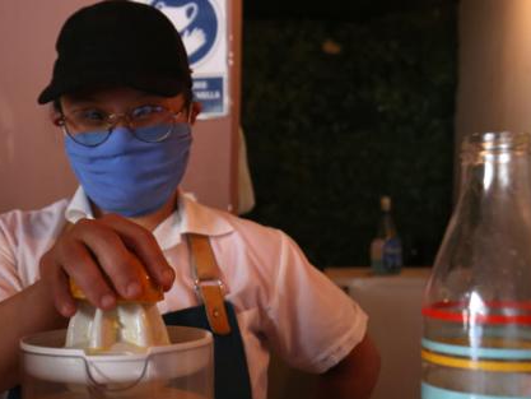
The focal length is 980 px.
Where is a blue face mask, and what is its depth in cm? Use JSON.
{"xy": [131, 170], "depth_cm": 104.7}
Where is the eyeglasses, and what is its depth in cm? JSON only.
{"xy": [131, 120], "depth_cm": 104.9}
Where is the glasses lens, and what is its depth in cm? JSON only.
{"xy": [88, 126], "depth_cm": 105.0}
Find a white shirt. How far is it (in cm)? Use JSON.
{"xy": [245, 268], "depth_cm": 113.2}
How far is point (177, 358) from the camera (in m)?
0.70
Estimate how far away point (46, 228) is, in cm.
115.6
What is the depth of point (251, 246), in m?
1.16
